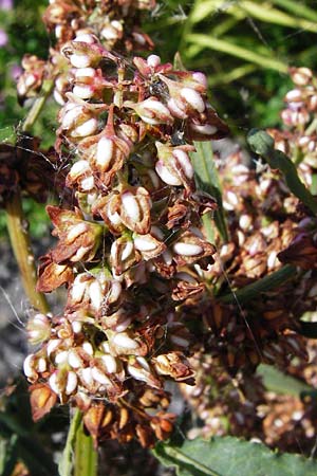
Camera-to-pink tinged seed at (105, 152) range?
0.100 m.
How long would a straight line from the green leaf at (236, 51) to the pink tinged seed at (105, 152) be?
0.185 m.
